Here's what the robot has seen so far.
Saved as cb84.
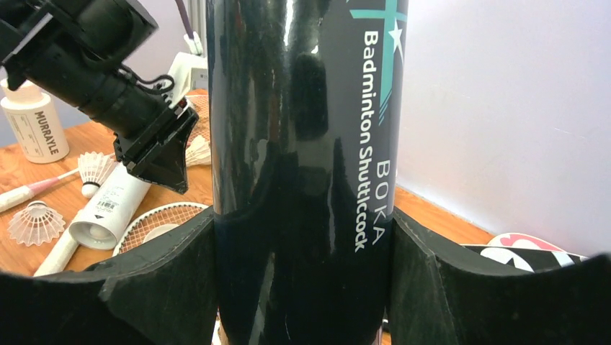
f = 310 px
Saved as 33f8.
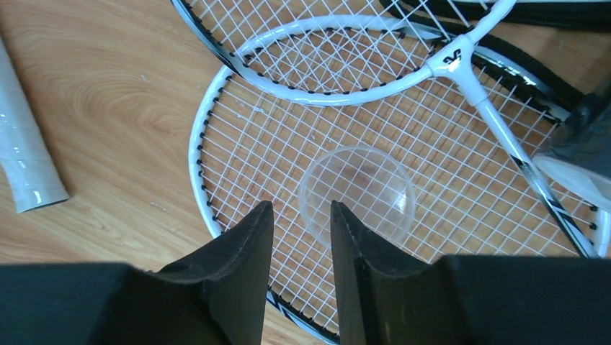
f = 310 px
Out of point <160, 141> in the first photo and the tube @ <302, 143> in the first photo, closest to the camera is the tube @ <302, 143> in the first photo.
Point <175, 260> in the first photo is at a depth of 3 inches.
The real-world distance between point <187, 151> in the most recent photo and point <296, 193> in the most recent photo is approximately 3 inches.
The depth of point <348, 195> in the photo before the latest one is 4 inches.
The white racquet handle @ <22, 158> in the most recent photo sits 8 inches from the camera.
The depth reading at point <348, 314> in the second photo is 4 inches.
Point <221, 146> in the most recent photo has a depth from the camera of 8 inches.
